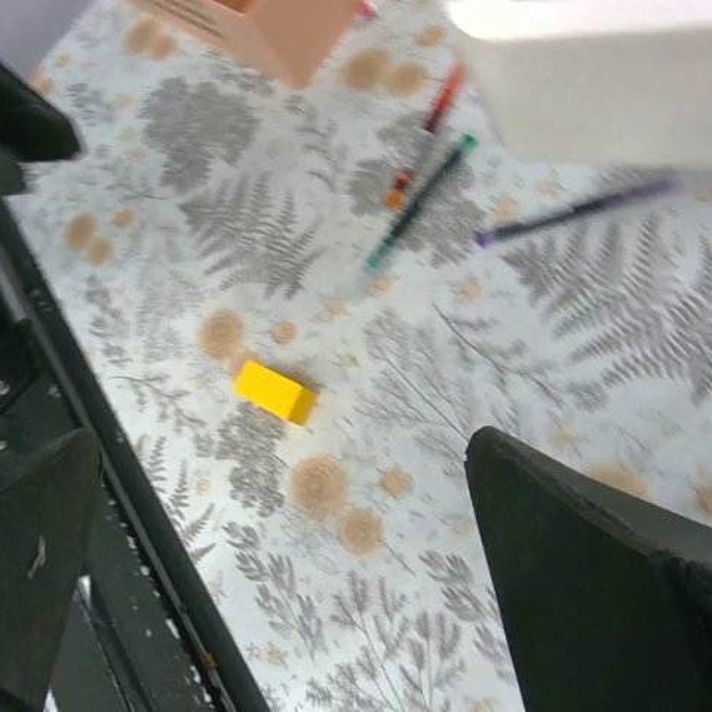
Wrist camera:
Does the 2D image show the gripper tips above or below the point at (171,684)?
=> above
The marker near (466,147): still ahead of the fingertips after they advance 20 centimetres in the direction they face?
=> yes
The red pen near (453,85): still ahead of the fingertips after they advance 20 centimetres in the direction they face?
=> yes
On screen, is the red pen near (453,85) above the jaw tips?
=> yes
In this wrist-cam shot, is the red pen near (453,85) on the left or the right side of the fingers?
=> right
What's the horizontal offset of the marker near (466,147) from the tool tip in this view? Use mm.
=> right: 124 millimetres
